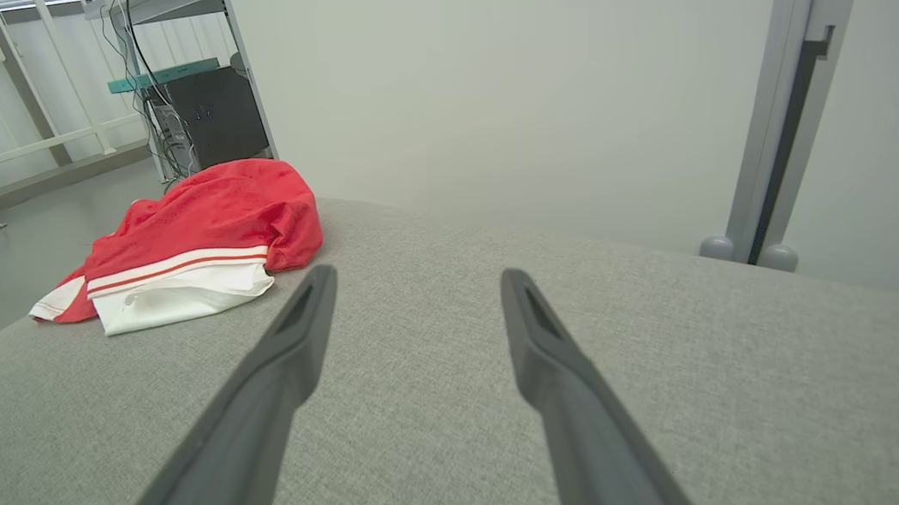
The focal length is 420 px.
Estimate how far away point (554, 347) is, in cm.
8.1
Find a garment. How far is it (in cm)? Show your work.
Position in the image: (175, 268)
Endpoints: (45, 320), (312, 195)
Apparent size = √((312 − 45)² + (320 − 195)²) = 295 px
Actual size ≈ 27.9 cm
Depth = focal length × actual size ÷ apparent size = 420 × 27.9 ÷ 295 = 39.7 cm
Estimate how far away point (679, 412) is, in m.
0.203
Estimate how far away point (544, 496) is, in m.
0.178
